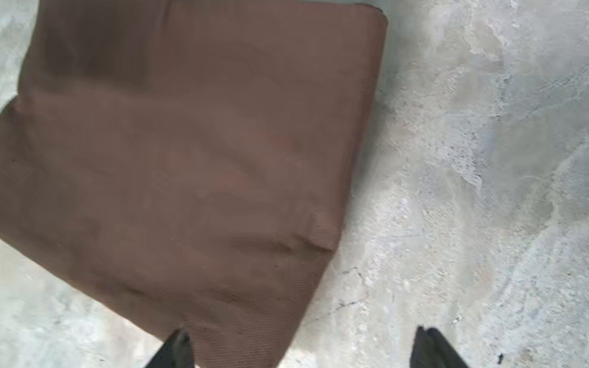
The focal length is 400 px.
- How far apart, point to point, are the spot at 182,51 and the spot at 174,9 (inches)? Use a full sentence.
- The real-world distance between the spot at 182,51 and the spot at 174,9 is approximately 1.3 in.
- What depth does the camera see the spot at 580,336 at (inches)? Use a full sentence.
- The spot at 580,336 has a depth from the camera of 8.8 in.
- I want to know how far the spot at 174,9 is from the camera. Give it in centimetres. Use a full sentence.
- The spot at 174,9 is at a depth of 29.0 cm.
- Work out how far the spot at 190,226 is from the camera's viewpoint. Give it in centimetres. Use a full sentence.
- The camera sees the spot at 190,226 at a depth of 26.7 cm.
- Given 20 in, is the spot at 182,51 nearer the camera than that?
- yes
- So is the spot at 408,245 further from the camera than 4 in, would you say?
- yes
